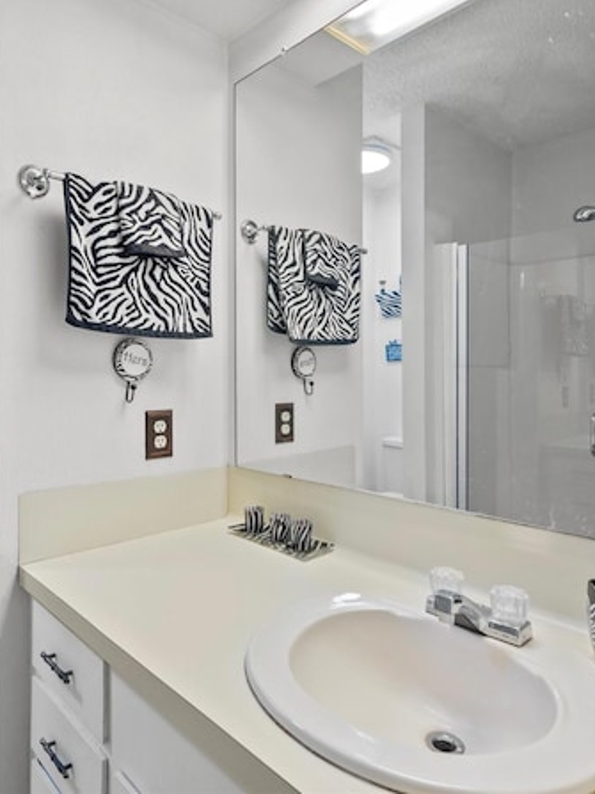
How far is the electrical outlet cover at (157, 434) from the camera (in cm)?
138.7
